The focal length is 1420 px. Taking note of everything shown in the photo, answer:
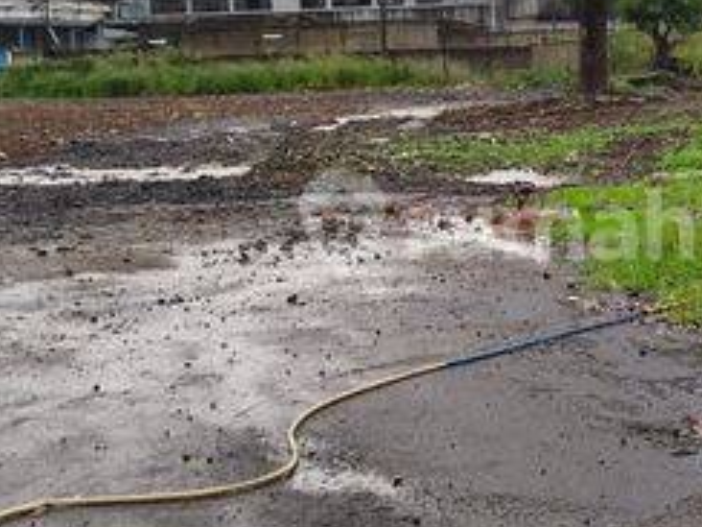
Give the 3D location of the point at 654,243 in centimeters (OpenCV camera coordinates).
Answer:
(242, -16, 1117)

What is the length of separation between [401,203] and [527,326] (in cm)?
664

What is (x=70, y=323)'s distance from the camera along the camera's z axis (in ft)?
32.6

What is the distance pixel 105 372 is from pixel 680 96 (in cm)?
2693

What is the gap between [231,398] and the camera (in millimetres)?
7762

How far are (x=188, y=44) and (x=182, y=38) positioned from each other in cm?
95

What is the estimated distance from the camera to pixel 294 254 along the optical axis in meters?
12.4

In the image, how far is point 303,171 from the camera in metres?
19.5

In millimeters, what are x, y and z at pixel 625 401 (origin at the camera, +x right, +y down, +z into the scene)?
(1436, 726, 7358)

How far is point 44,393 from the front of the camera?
8124mm

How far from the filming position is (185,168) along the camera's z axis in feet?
69.8

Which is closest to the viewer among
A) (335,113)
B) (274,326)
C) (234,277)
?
(274,326)

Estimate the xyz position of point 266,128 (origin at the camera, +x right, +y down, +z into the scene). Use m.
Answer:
(-1.65, -2.72, 29.09)

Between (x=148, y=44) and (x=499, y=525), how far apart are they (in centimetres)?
5274

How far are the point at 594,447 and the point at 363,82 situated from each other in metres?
39.5

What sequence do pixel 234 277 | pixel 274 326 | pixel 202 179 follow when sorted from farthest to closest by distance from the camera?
pixel 202 179 → pixel 234 277 → pixel 274 326

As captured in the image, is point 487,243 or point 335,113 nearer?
point 487,243

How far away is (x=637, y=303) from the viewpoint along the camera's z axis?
9590mm

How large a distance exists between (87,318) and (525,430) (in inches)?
161

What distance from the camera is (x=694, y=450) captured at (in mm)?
6521

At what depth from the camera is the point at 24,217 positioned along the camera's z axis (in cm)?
1581

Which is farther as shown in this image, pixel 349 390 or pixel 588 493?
pixel 349 390

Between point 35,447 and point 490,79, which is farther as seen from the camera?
point 490,79
